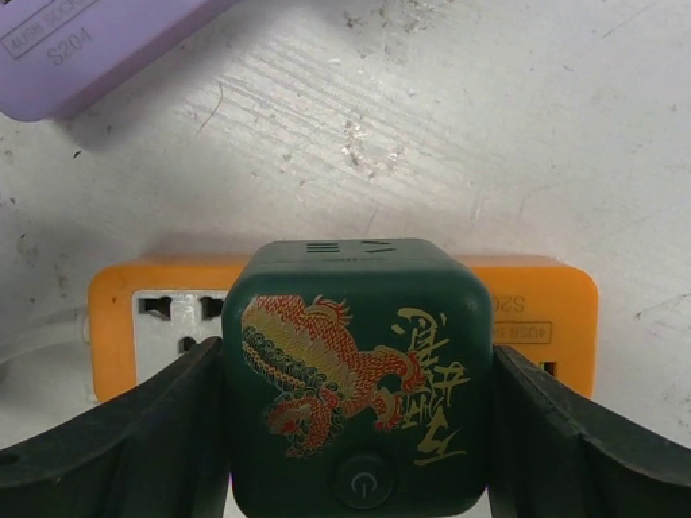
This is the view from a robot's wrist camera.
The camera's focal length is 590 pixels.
the depth at the dark green plug located at [356, 296]? Approx. 4.4 in
Could you tell me how far apart pixel [112, 363] and the dark green plug located at [356, 296] really are? Approx. 4.2 in
I need to know: is pixel [24, 217] nearer the camera than the purple strip located at [93, 19] is? No
Depth comparison between pixel [454, 220] and pixel [301, 335]: which is farther? Pixel [454, 220]
Compute the depth of pixel [404, 77] in camera coordinates. Approx. 8.1 in
